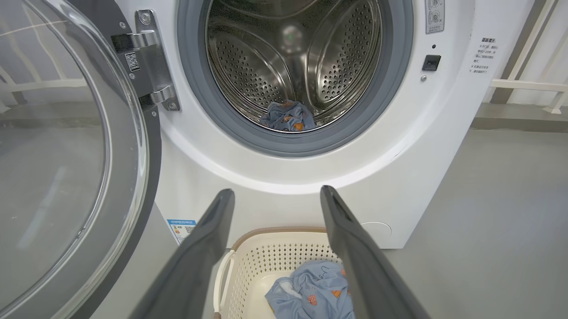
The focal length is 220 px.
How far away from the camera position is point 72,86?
200 mm

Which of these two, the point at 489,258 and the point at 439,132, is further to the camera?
the point at 489,258

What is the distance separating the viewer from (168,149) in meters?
0.378

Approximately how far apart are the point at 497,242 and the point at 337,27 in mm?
724

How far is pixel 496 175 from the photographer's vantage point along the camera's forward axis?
2.638ft

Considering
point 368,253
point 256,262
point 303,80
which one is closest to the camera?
point 368,253

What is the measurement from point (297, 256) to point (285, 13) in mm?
592

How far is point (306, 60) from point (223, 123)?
0.371 m

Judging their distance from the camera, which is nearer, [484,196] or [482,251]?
[482,251]

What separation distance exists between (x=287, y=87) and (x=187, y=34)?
1.313 feet

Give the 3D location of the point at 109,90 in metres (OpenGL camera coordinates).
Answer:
(-0.186, 0.070, -0.229)

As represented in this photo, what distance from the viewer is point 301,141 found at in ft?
1.303

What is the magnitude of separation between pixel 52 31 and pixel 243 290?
0.493 metres

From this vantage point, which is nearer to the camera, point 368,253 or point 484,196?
point 368,253

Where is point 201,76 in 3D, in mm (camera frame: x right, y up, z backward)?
(-119, 116, -321)

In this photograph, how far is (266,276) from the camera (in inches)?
19.80

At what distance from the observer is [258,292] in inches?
18.77

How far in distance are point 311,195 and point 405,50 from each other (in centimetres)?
28.8

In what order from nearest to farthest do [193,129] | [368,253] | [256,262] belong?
[368,253], [193,129], [256,262]

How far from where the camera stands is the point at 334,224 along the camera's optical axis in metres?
0.080

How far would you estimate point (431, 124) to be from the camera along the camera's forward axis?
1.112 feet

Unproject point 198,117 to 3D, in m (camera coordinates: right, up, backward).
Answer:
(-0.138, 0.062, -0.359)

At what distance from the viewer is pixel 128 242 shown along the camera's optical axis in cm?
20.2
